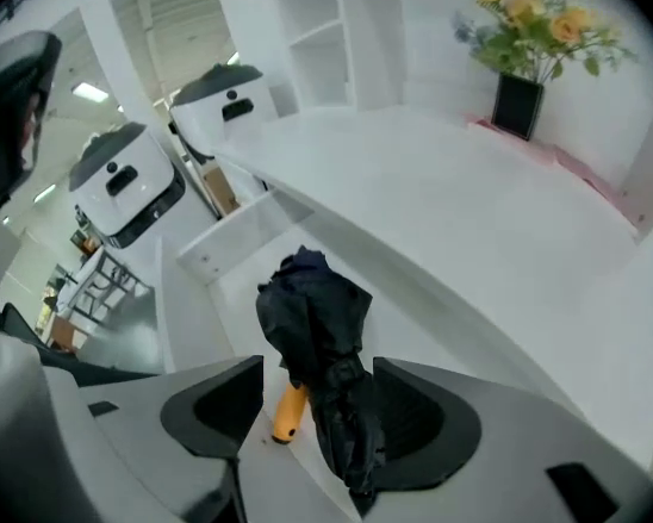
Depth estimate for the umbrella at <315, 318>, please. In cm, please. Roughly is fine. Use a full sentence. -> From the viewpoint of this photo, the umbrella at <315, 318> is 15 cm away.
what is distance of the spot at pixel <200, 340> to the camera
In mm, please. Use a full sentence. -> The spot at pixel <200, 340> is at a depth of 166 mm.
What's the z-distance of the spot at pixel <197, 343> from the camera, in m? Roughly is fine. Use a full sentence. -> From the viewpoint of this photo, the spot at pixel <197, 343> is 0.16 m away.
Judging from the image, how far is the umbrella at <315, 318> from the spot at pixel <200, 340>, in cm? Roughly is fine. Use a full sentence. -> The umbrella at <315, 318> and the spot at pixel <200, 340> sit about 14 cm from each other.
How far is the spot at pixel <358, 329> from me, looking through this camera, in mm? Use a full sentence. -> Looking through the camera, the spot at pixel <358, 329> is about 164 mm away.
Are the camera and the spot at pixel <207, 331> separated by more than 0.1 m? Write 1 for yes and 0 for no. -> 1
